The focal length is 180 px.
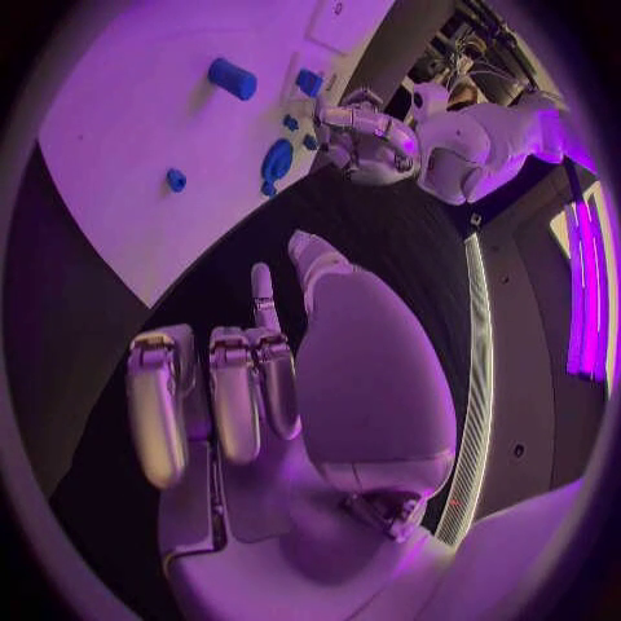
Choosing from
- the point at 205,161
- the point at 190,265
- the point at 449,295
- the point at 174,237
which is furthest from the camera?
the point at 449,295

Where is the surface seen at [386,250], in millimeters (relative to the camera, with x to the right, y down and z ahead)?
(478, -283, 951)

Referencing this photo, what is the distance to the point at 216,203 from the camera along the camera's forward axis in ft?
0.613

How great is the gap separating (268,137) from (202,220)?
4.71 inches

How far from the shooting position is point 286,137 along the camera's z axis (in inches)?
8.24

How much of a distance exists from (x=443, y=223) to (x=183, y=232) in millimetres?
2319

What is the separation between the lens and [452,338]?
3.288 ft

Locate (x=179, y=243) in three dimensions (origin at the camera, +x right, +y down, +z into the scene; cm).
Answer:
(-14.8, -6.2, 16.8)

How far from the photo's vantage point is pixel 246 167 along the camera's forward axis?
189 millimetres

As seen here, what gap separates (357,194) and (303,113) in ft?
3.161

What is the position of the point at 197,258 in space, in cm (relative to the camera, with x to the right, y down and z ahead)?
(-15.8, -6.0, 22.1)

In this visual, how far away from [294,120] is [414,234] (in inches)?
52.54

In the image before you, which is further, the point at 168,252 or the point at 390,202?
the point at 390,202

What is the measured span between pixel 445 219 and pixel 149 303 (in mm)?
2563

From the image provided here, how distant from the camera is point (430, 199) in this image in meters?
1.591

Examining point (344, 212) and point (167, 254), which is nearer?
point (167, 254)

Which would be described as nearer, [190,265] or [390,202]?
[190,265]

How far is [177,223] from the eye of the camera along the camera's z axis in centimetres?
14.6

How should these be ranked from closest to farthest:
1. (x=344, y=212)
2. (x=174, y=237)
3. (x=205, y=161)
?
(x=205, y=161) < (x=174, y=237) < (x=344, y=212)

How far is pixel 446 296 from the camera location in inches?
43.77

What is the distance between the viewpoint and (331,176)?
38.26 inches

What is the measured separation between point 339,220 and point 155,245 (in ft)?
2.852

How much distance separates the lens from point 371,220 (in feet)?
3.227
